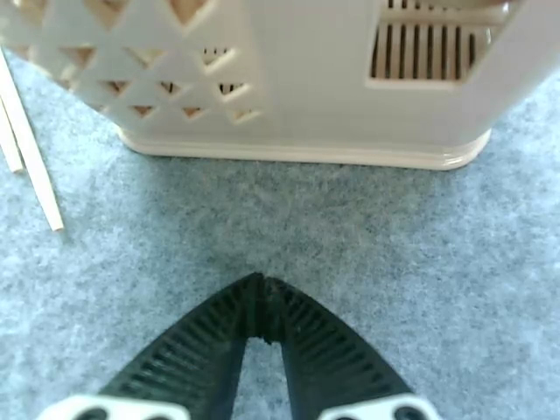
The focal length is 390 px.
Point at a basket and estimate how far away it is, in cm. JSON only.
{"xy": [289, 87], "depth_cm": 9.9}
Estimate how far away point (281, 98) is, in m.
0.106
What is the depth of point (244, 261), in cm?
14.5
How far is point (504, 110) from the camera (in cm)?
10.4
